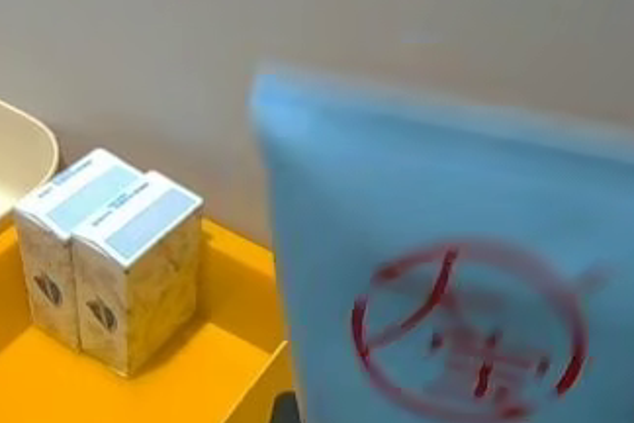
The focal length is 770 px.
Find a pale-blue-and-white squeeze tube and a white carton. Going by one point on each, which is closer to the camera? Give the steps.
Pale-blue-and-white squeeze tube: pixel (503, 277), depth ≈ 10.0 cm
White carton: pixel (137, 251), depth ≈ 36.9 cm
Comparison: 10.0 < 36.9
Closer to the camera: pale-blue-and-white squeeze tube
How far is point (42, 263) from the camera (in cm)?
39.5
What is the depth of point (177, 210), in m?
0.39
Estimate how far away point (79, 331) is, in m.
0.42
